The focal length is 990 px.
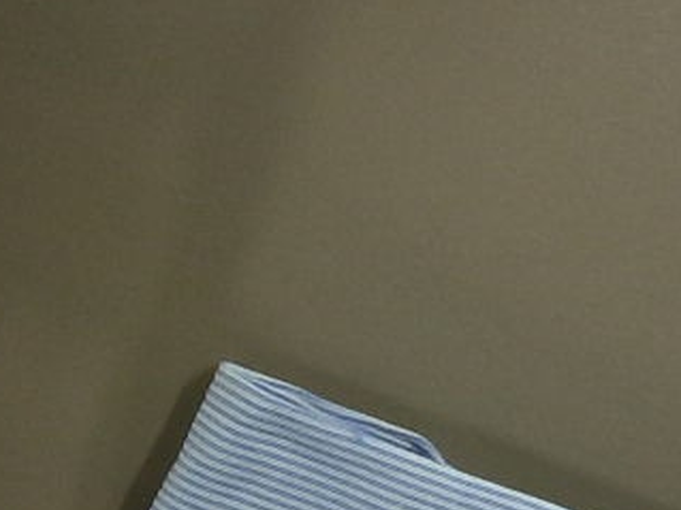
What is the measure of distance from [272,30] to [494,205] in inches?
2.78

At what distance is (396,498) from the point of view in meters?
0.23

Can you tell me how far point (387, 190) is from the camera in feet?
0.83

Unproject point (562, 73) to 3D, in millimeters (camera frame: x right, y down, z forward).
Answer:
(57, -47, 261)

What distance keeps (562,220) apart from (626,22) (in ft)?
0.18

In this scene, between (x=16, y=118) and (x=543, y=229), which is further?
(x=543, y=229)

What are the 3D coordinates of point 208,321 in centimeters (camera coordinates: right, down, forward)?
(-3.2, 1.6, 24.3)

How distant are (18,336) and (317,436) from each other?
0.245 feet

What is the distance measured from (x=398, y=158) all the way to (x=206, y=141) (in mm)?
48

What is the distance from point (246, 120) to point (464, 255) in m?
0.06

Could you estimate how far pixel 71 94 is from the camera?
23.8cm

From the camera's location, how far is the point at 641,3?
26.5 centimetres

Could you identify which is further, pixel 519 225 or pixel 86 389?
pixel 519 225

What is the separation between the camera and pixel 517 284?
258 millimetres

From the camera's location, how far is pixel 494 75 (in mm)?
258

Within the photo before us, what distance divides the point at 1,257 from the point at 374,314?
91 mm

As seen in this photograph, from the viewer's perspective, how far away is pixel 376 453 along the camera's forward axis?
235 millimetres

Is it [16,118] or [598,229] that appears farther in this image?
[598,229]

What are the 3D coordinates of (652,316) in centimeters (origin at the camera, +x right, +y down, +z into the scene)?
(8.3, 1.7, 26.5)

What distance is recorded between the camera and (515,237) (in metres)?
0.26

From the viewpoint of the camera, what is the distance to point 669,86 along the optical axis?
0.873 feet
